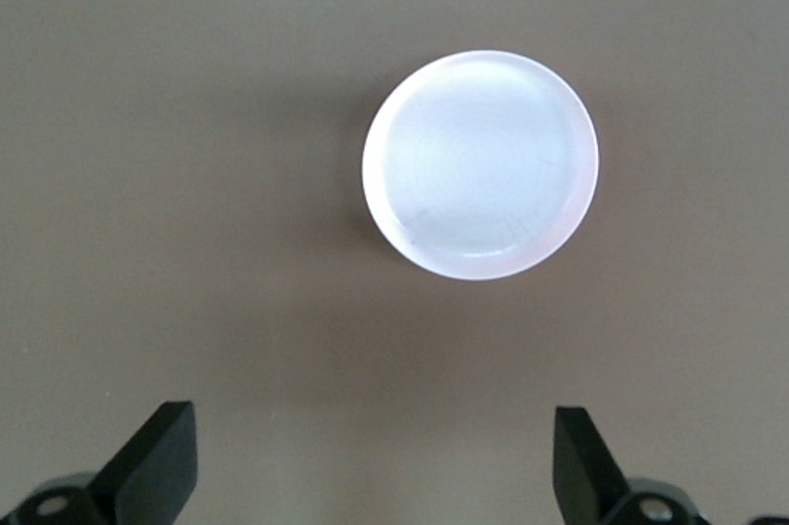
how much sideways and how much vertical for the gripper to target the pink plate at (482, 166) 2.5 inches right and 1.8 inches up
Looking down the gripper's axis, how far ahead of the tips is the pink plate? about 13.3 inches
